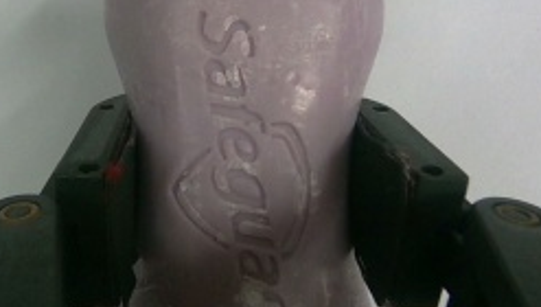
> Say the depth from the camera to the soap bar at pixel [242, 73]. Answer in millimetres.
68
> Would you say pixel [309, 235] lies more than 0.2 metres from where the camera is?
No
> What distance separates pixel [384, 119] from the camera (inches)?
3.6
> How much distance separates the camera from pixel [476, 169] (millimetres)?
158
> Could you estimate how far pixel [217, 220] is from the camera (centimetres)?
7.1
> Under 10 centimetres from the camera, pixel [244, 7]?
Yes
